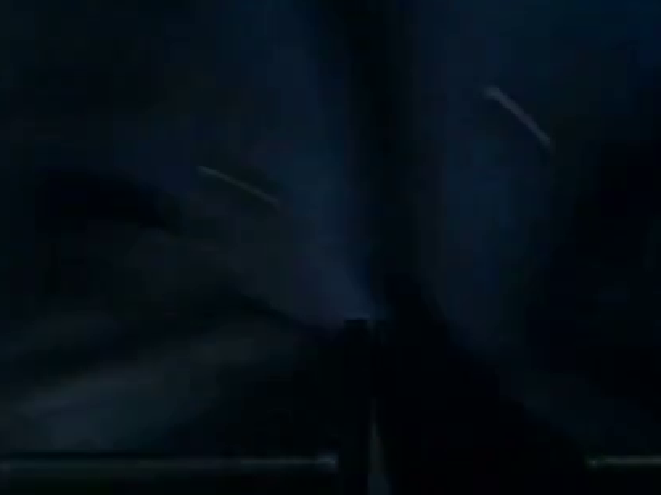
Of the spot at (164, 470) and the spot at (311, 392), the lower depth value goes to the spot at (164, 470).
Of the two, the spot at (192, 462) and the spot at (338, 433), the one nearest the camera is the spot at (192, 462).
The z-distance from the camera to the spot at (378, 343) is 4 in.
